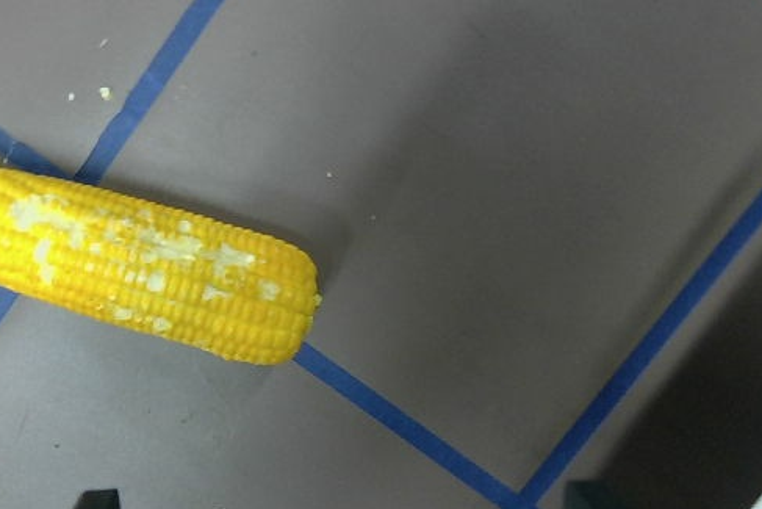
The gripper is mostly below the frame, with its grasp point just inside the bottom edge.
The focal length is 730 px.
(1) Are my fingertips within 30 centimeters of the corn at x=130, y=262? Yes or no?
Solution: yes
